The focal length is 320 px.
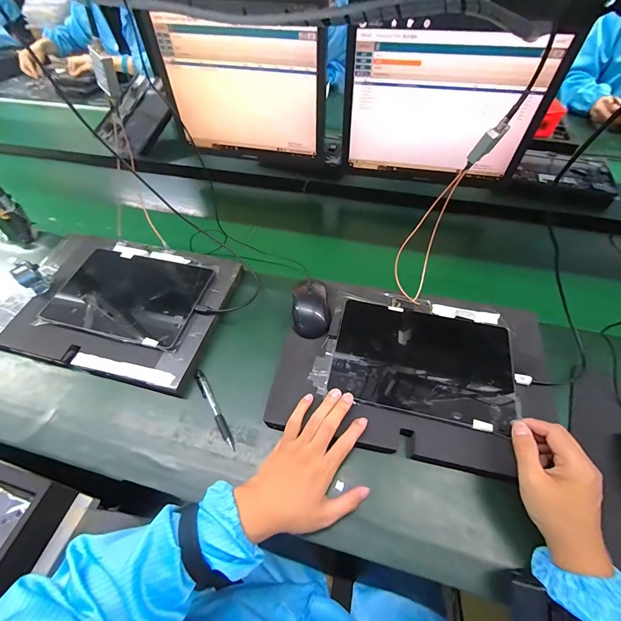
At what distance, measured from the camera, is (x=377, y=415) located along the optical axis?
0.426 metres

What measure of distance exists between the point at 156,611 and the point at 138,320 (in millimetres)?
367

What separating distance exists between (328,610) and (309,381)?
0.297m

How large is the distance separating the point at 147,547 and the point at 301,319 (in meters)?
0.326

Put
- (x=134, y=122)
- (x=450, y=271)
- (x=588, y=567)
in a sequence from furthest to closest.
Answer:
(x=134, y=122), (x=450, y=271), (x=588, y=567)

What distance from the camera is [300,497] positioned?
1.212ft

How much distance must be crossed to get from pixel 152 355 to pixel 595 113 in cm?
133.7

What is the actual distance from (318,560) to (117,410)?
0.399 meters

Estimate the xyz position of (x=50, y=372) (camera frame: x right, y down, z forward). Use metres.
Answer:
(-0.417, 0.100, 0.508)

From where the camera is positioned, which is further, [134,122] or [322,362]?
[134,122]

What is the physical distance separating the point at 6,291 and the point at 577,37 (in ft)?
3.745

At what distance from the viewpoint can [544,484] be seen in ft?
1.096

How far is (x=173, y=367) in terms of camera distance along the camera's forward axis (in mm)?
478

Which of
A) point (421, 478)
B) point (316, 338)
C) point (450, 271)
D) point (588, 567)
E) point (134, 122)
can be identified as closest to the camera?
point (588, 567)

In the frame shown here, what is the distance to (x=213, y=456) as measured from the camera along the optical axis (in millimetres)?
427

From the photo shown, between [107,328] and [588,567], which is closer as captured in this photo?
[588,567]

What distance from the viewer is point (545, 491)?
33.2 centimetres

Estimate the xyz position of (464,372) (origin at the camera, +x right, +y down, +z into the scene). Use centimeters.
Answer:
(33.2, 13.4, 68.2)

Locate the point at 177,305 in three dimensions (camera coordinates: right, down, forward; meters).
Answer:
(-0.222, -0.009, 0.529)

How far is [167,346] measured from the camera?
0.493 metres

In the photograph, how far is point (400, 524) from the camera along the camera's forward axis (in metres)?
0.397

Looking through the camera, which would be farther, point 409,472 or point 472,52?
point 472,52

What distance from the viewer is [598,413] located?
442 mm
